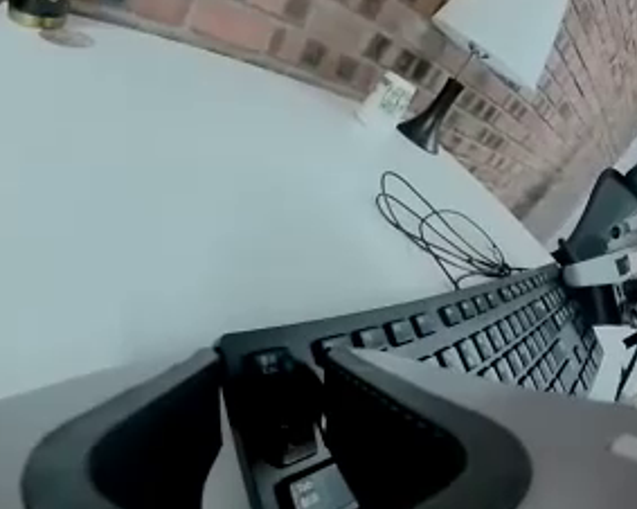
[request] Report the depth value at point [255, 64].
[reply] Approximately 46.3 cm.
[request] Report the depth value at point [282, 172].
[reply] Approximately 28.0 cm.
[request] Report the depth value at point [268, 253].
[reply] Approximately 20.6 cm.
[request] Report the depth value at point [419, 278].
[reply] Approximately 28.0 cm.
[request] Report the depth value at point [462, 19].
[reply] Approximately 43.9 cm.
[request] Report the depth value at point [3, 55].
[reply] Approximately 17.5 cm.
